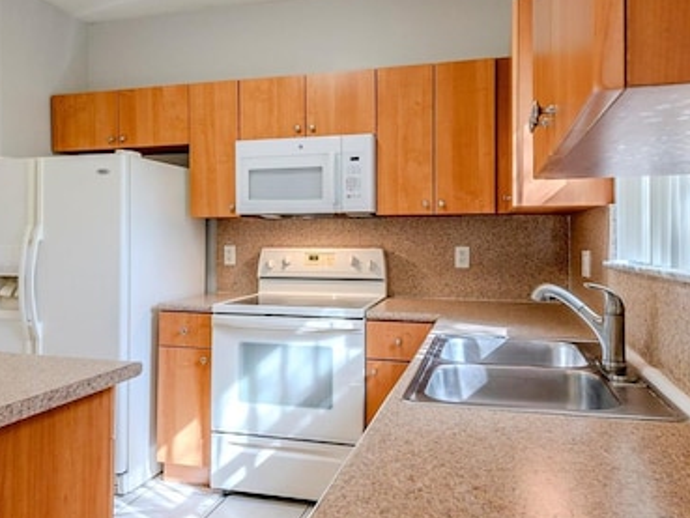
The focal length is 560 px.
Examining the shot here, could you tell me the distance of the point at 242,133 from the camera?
281 cm

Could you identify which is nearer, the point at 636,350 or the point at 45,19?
the point at 636,350

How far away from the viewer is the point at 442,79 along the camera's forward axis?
8.44 feet

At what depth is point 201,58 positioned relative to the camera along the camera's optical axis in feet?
10.5

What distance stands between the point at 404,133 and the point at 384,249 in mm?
655

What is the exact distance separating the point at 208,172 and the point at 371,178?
878mm

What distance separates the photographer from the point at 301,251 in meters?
3.04

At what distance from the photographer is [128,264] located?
8.43 ft

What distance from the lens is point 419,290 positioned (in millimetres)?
2958

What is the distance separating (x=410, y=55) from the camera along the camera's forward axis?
2.92m

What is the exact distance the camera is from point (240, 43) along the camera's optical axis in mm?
3136

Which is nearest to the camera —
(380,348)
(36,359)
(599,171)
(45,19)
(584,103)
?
(584,103)

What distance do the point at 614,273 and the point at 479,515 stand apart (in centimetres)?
134

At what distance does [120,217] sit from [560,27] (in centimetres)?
230

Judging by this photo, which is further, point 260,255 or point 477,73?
point 260,255

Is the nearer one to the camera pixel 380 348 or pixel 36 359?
pixel 36 359

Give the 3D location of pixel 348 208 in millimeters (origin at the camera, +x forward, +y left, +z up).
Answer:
(2653, -15, 246)

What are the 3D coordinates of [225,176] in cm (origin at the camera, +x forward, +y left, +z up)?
(287, 62, 43)

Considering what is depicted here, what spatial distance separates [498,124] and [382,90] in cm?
56

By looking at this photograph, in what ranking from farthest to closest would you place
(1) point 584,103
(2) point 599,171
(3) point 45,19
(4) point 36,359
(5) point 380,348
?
(3) point 45,19 > (5) point 380,348 > (4) point 36,359 > (2) point 599,171 > (1) point 584,103

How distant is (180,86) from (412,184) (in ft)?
4.40

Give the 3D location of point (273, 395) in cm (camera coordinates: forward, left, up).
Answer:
(254, 32, -60)

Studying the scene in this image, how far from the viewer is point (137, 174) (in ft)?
8.55
